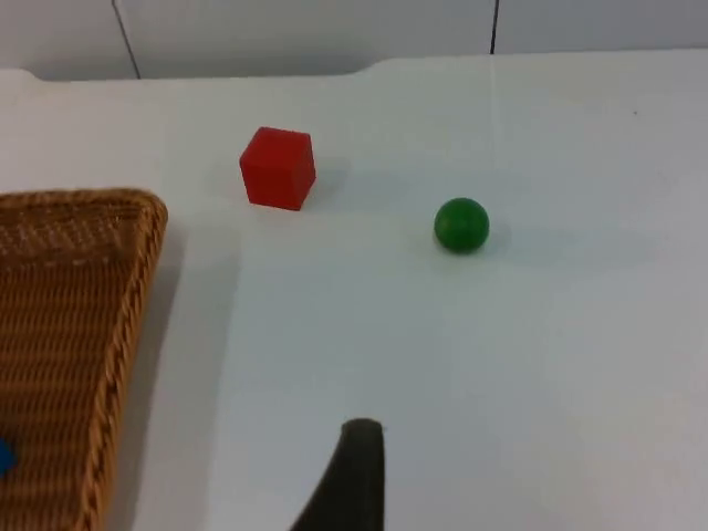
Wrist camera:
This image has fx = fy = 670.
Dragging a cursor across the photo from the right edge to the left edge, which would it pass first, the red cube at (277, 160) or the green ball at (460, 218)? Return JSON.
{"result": "the green ball"}

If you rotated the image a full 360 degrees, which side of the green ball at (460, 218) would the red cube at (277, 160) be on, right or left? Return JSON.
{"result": "left"}

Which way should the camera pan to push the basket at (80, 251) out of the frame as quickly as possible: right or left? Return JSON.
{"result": "right"}

